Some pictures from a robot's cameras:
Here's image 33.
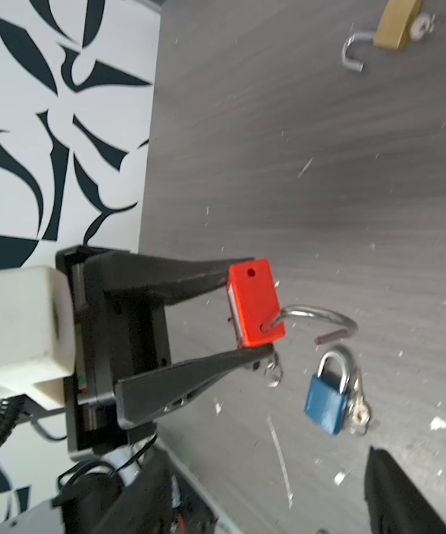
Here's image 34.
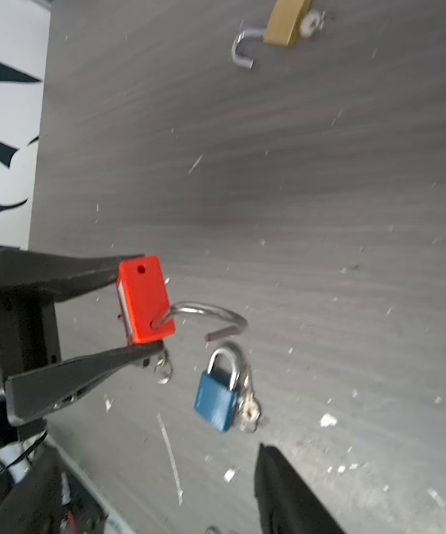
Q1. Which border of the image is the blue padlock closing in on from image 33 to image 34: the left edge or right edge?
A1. left edge

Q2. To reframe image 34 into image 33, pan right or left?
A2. left

